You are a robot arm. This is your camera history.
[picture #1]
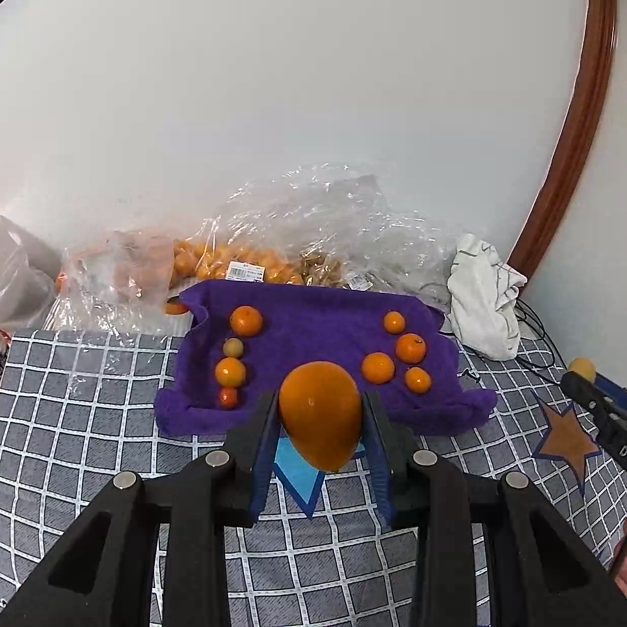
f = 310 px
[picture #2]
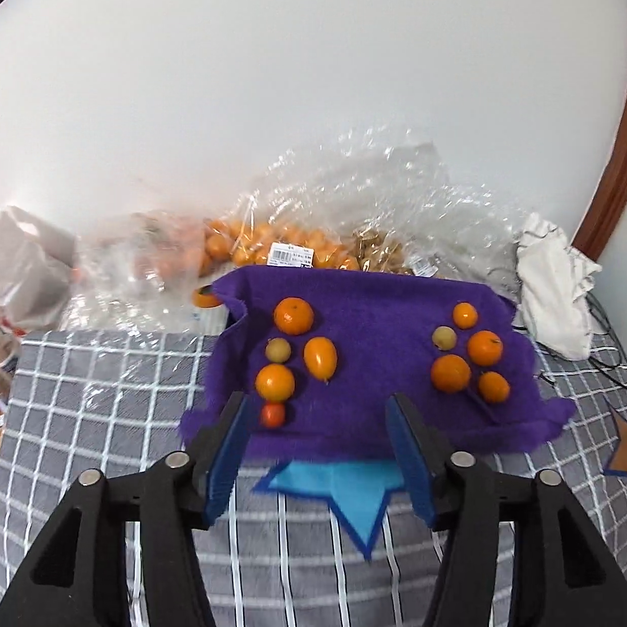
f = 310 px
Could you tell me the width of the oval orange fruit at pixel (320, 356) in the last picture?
About 3.2 cm across.
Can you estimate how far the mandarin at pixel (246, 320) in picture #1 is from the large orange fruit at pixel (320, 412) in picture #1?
Best guess: 29.3 cm.
